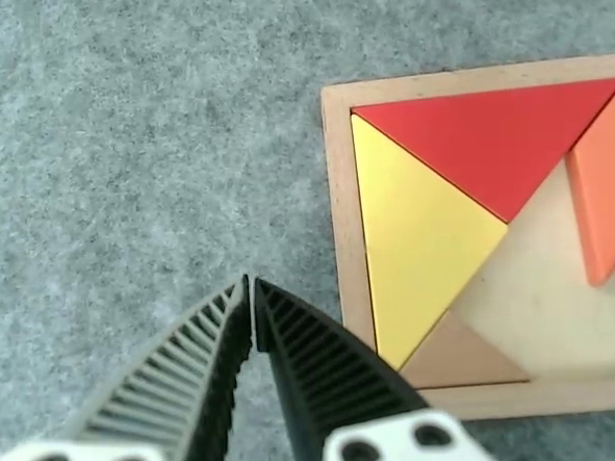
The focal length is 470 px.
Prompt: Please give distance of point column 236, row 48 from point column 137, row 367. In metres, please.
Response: 0.145 m.

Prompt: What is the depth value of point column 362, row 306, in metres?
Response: 0.163 m.

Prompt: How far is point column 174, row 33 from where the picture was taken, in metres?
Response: 0.198 m.

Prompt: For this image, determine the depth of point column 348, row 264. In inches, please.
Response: 6.5 in.

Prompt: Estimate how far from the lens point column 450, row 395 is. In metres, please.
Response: 0.154 m.

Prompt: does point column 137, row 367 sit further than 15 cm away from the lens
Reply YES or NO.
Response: NO.

